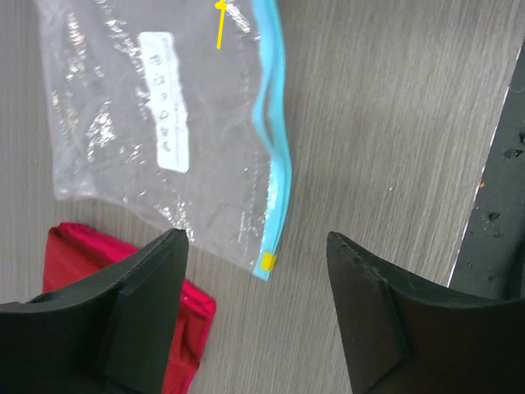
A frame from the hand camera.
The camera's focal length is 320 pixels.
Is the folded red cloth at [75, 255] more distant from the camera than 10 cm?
yes
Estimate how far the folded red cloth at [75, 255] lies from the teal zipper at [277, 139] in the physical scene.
25.4 cm
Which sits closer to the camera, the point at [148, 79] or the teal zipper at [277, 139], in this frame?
the teal zipper at [277, 139]
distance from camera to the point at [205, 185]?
32.4 cm
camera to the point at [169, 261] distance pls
11.9 cm
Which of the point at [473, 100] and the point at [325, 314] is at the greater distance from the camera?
the point at [325, 314]
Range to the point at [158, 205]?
35.4 cm
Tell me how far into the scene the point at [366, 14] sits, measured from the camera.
24.5 cm
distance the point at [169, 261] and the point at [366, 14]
23.7 cm
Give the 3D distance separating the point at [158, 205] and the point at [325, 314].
20.7 cm
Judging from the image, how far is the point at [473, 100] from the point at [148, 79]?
29.8 cm
